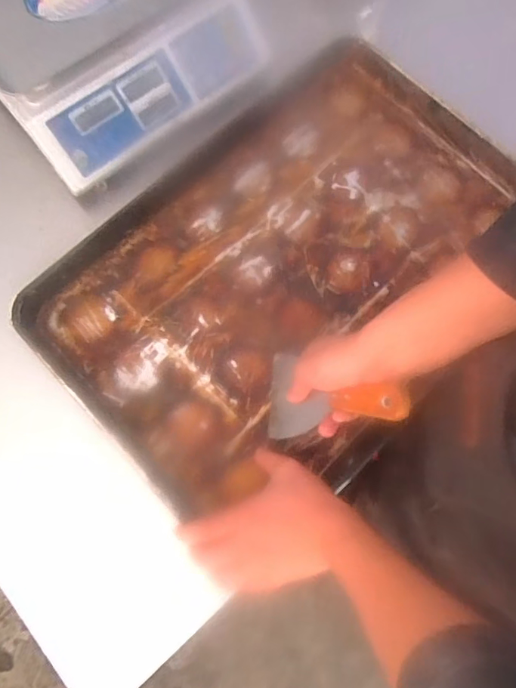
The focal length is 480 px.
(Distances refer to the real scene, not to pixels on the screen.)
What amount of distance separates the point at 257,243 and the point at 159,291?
0.463ft

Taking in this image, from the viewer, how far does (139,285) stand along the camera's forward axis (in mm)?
604

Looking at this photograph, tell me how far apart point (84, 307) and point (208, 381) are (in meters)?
0.182

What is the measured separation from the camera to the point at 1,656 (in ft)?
4.134

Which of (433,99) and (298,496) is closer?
(298,496)

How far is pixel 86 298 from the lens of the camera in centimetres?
59.4

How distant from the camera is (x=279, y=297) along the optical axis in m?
0.603

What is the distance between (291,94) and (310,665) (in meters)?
1.338

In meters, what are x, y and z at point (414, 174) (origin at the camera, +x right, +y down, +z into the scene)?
(0.213, -0.235, 0.644)

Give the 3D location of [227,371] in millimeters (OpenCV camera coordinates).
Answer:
(-38, 30, 584)

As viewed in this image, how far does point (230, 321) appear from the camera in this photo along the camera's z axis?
23.56 inches

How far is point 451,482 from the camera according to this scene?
0.454 meters

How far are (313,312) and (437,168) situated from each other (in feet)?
0.890

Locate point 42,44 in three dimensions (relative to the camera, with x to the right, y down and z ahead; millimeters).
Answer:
(-261, -365, 551)

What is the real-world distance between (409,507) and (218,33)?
644mm

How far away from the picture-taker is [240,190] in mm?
644

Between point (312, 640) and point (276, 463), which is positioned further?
point (312, 640)

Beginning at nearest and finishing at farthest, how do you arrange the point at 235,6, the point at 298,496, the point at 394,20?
1. the point at 298,496
2. the point at 235,6
3. the point at 394,20

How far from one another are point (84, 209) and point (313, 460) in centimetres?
44.1

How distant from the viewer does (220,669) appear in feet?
4.185

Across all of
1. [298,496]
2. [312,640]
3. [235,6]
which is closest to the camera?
[298,496]

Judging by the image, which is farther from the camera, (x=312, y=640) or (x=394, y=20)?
(x=312, y=640)

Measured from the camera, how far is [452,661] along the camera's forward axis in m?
0.277
